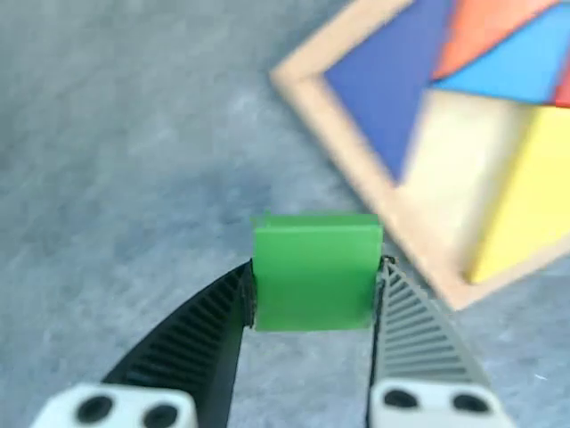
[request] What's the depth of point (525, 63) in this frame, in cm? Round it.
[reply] 12 centimeters
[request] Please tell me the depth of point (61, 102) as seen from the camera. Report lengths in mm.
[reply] 143 millimeters
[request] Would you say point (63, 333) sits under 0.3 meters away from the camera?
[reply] yes
